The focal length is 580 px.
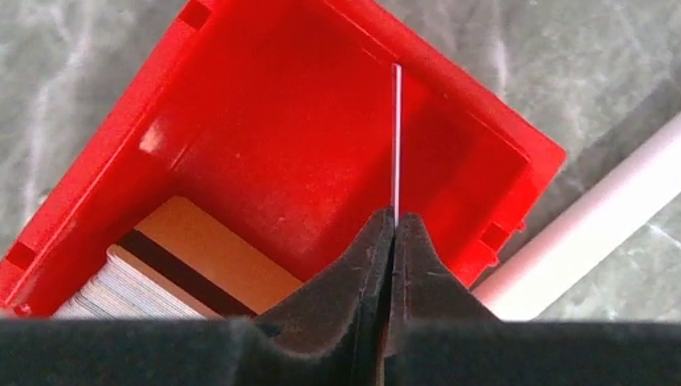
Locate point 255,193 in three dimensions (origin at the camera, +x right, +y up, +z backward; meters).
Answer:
(-0.036, 0.000, -0.255)

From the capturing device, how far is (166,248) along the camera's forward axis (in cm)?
22.7

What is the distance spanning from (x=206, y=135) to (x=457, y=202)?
10.9cm

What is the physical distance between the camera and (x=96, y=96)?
256mm

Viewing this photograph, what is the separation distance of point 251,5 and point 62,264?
0.346ft

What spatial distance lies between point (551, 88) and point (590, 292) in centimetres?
9.7

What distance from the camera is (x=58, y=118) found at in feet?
0.849

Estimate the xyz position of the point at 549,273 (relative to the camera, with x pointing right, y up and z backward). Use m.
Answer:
(0.088, -0.034, -0.237)

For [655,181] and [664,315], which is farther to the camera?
[664,315]

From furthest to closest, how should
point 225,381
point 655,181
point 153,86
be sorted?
point 655,181, point 153,86, point 225,381

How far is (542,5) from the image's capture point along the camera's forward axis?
238 mm

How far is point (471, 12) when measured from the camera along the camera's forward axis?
0.788 feet

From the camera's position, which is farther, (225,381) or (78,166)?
(78,166)

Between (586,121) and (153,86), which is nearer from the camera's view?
(153,86)

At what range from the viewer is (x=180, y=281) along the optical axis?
0.218 m

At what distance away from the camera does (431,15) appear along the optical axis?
24.1 centimetres

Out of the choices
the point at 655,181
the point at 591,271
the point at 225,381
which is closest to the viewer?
the point at 225,381

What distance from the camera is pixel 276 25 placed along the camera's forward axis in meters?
0.231

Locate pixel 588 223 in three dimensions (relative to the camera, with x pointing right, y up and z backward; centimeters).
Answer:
(10.5, -1.3, -23.2)

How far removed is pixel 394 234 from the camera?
0.412 feet

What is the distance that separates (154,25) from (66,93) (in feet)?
0.154

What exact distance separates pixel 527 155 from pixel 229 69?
0.117 metres

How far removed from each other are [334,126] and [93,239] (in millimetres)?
100
